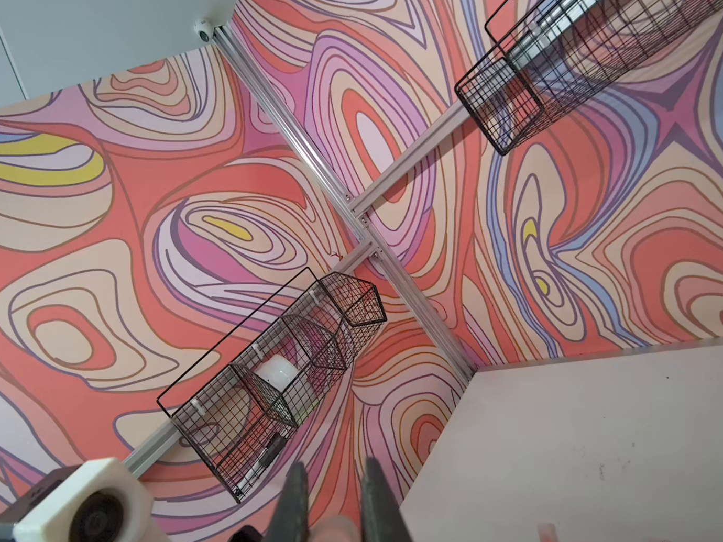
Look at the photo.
Which one is more distant from the lens: point [704, 35] or point [167, 484]?

point [167, 484]

Could you tell me how far apart point [687, 120] and point [607, 63] really are? Roughly is fine.

4 inches

Camera-to-point [687, 120] range? Roughly is fine.

18 inches

